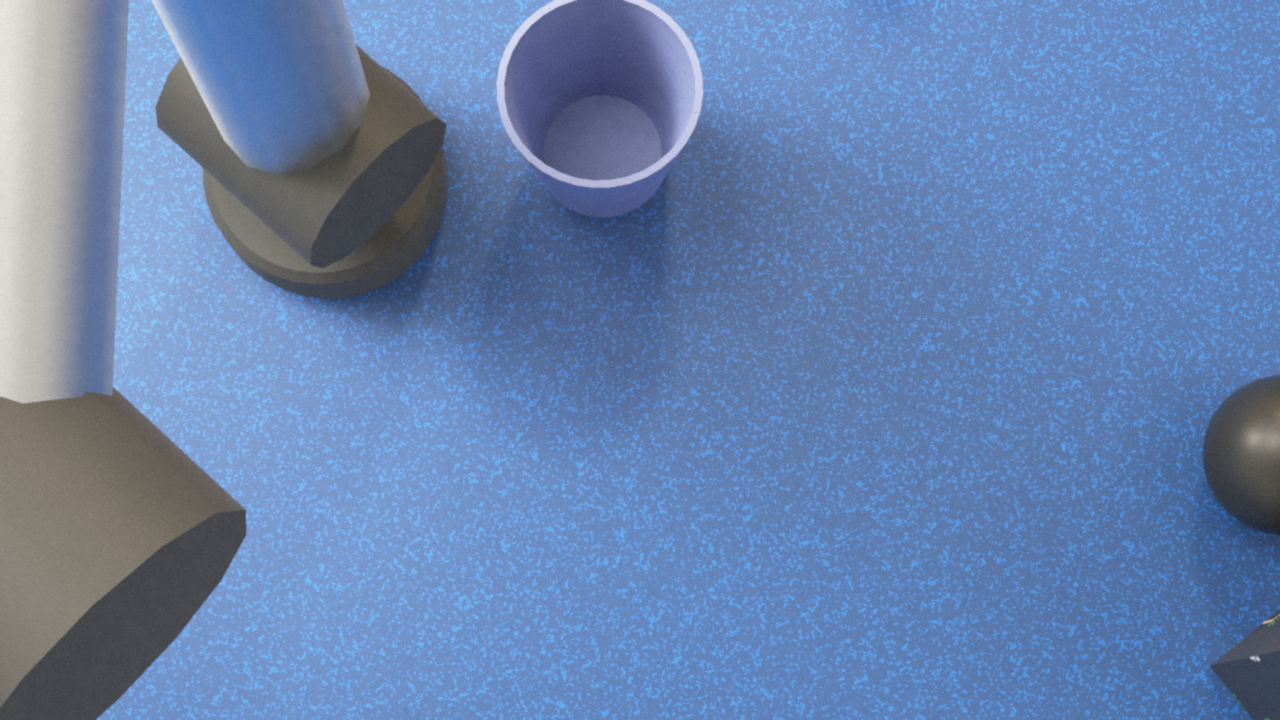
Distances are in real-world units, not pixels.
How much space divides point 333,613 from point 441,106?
0.23 m

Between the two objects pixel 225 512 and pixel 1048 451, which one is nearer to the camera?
pixel 225 512

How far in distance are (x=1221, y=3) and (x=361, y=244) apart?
15.73 inches

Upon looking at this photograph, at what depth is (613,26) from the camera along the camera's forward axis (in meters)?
0.89

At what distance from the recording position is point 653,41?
2.924 feet

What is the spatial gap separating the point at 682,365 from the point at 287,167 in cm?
20.6

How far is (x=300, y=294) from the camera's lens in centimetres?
93.6

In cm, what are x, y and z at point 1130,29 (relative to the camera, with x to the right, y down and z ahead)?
(21.9, -14.8, 96.7)

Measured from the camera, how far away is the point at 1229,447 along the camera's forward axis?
878 mm

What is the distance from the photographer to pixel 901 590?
3.011ft

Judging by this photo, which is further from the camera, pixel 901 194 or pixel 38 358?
pixel 901 194

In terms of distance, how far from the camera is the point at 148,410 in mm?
931

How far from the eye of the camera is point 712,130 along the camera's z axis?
957 mm

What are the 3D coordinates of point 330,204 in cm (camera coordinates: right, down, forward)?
(-11.8, -5.9, 82.2)

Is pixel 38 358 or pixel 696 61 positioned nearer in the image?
pixel 38 358

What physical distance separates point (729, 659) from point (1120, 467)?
0.19m

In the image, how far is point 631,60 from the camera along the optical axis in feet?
3.01
